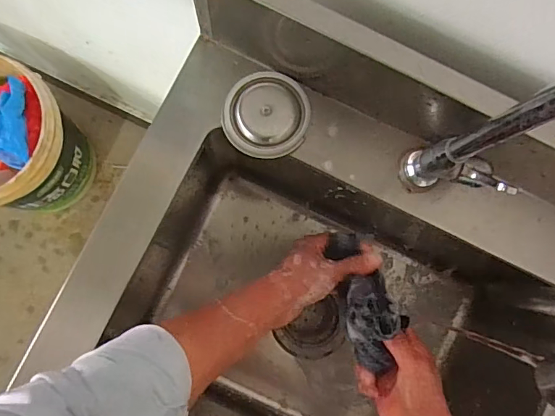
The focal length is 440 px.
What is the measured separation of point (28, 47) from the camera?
98.1 cm

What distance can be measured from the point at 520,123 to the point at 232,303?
25.7cm

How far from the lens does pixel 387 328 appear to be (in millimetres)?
410

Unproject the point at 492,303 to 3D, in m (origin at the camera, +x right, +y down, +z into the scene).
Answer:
(0.291, 0.129, 0.590)

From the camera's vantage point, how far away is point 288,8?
33.2cm

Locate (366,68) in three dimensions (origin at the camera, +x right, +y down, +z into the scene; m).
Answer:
(0.083, -0.131, 0.409)

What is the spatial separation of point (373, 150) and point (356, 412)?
1.212 feet

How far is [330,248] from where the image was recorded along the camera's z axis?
46.4cm

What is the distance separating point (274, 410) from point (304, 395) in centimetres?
4.5

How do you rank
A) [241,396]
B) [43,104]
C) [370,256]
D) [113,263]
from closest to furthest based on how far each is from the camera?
[113,263], [370,256], [241,396], [43,104]

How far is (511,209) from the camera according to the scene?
43.6 cm

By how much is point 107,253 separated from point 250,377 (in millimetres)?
289

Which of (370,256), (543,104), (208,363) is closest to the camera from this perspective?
(543,104)

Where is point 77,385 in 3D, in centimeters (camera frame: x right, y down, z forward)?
(-12.1, 10.7, 26.3)

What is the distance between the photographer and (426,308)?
2.007ft

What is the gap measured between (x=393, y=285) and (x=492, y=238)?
0.202m

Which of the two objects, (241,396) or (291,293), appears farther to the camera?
(241,396)

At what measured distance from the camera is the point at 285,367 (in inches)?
23.47

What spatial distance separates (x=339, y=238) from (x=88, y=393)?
28.2cm

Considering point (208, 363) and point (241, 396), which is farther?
point (241, 396)

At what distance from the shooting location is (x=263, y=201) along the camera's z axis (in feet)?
1.998

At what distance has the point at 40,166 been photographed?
0.851 m

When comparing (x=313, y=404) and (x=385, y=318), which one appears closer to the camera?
(x=385, y=318)
